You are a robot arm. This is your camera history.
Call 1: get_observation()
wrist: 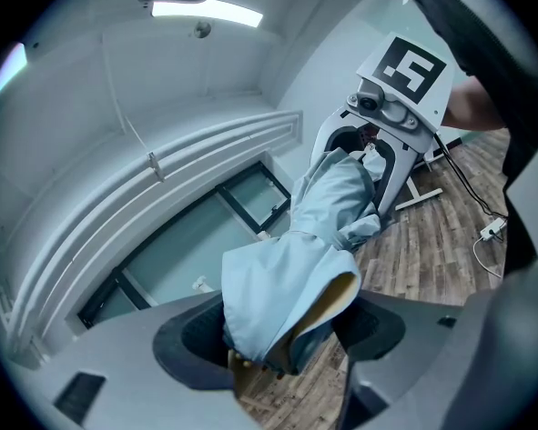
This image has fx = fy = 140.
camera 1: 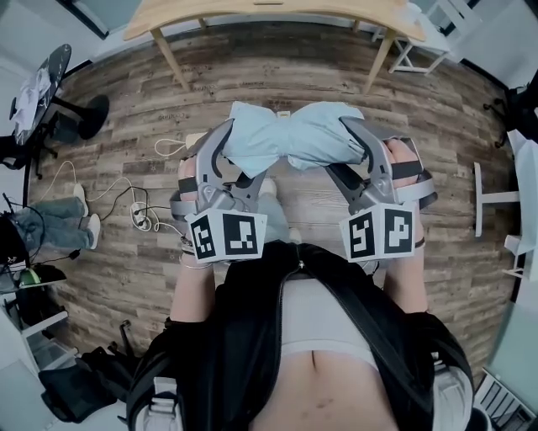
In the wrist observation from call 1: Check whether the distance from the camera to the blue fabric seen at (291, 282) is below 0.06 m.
No.

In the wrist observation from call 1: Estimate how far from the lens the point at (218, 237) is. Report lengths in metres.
1.76 m.

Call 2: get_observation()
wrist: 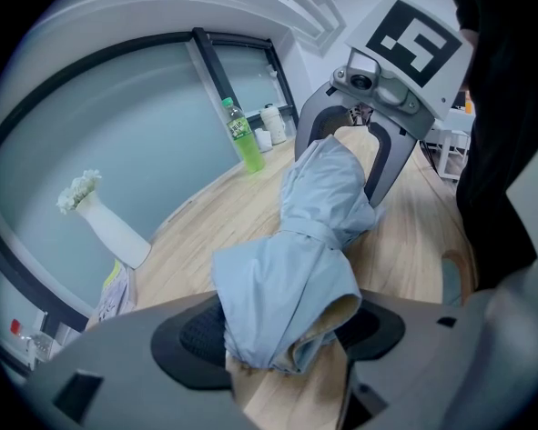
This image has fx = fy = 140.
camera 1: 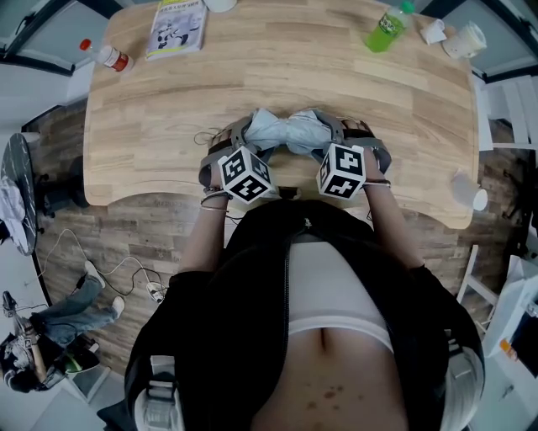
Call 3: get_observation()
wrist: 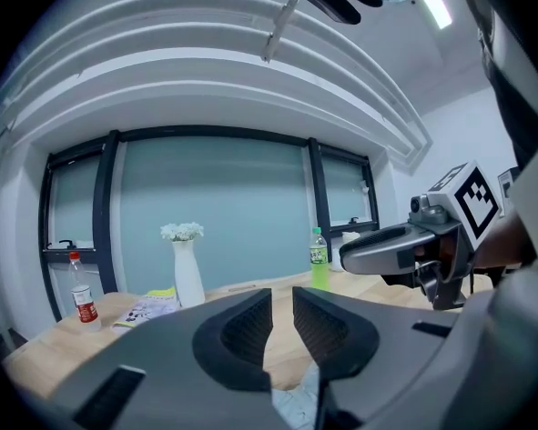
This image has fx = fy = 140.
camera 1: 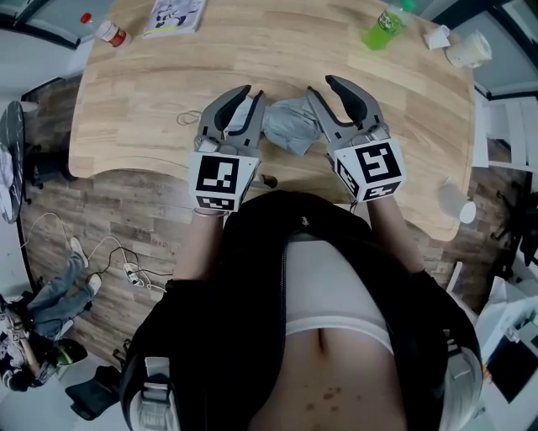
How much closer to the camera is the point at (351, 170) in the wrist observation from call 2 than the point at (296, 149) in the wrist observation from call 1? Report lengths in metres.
2.39 m.

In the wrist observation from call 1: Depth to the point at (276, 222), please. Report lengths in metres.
2.17 m.

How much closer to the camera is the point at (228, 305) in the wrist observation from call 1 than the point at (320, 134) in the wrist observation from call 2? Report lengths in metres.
0.06 m.

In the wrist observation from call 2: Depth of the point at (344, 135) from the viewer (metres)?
0.44 m.

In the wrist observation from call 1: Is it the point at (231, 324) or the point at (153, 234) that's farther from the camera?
The point at (153, 234).

